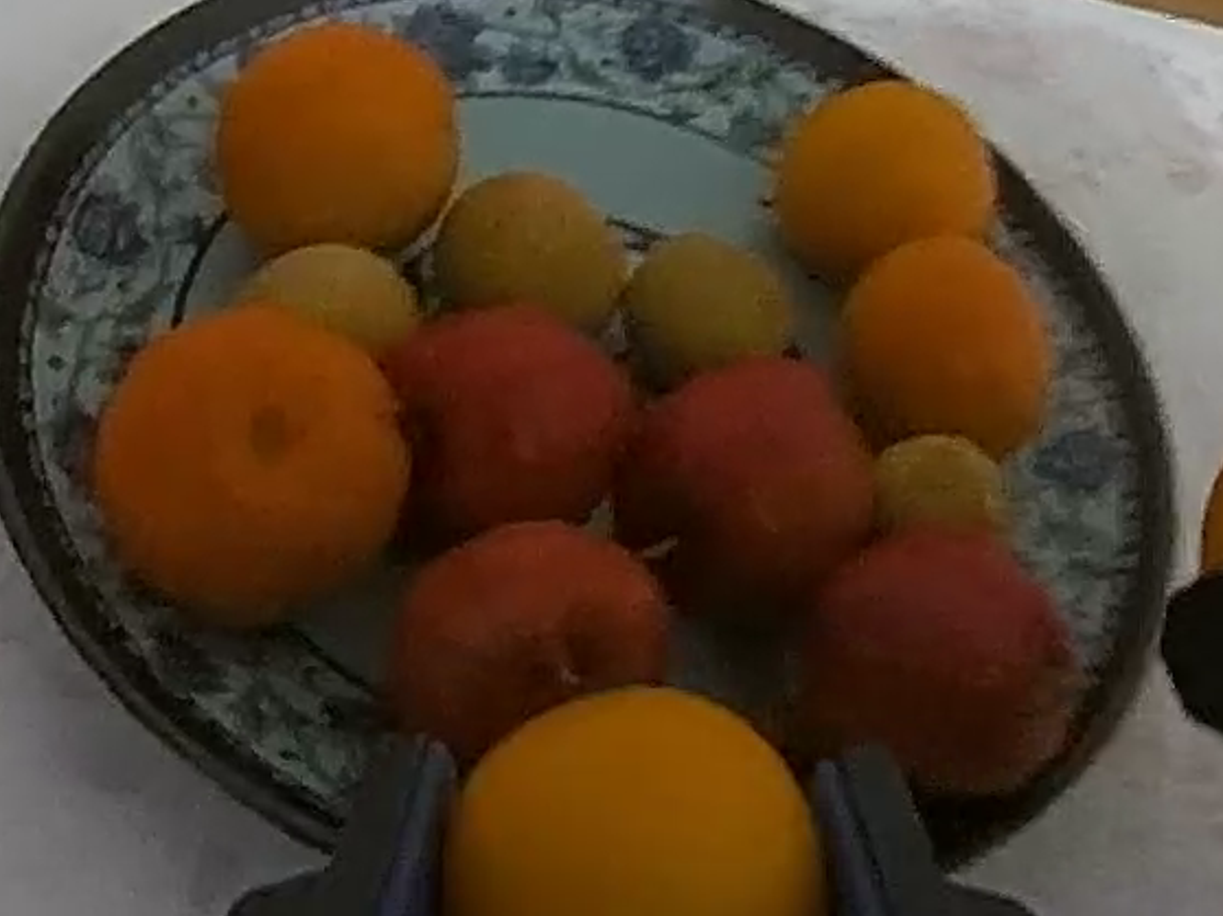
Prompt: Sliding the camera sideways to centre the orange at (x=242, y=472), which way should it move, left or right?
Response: left

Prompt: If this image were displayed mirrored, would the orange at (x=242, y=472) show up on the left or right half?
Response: right

